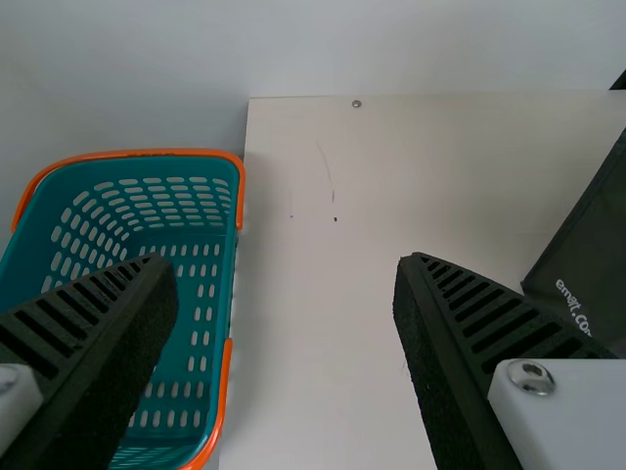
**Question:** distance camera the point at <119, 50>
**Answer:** 53.6 centimetres

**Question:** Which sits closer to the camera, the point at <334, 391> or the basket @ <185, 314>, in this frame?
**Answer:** the point at <334, 391>

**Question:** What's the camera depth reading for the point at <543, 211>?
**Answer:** 50.7 centimetres

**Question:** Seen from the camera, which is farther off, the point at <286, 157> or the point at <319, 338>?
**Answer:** the point at <286, 157>

